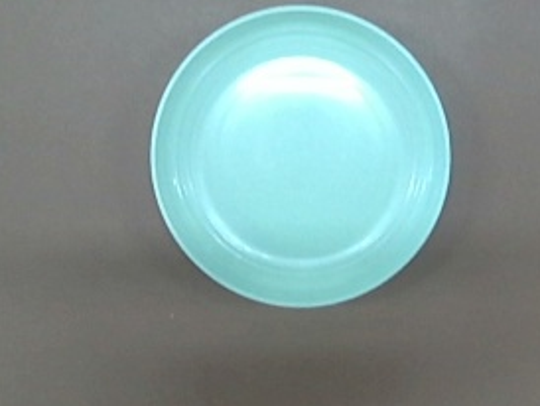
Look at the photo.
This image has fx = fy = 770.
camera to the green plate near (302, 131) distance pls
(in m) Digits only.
0.515
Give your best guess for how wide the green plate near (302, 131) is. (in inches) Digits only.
7.7
